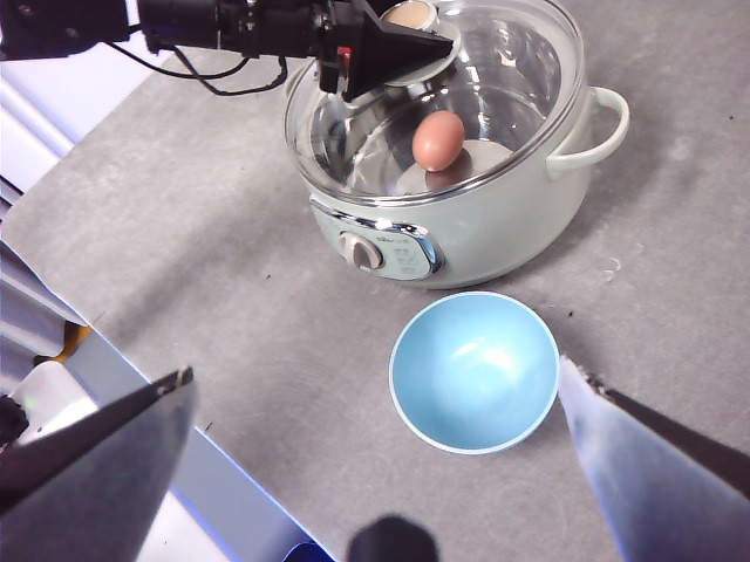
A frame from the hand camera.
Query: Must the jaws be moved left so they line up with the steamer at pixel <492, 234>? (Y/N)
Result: N
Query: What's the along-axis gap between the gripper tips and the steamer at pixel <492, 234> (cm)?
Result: 26.2 centimeters more.
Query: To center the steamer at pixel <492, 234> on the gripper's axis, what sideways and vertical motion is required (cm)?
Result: You'd move 8.1 centimeters to the right and 3.9 centimeters down.
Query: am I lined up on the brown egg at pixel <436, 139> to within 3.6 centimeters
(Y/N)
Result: N
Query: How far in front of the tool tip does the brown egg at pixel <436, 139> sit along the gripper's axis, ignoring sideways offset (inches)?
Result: About 13.8 inches along the axis.
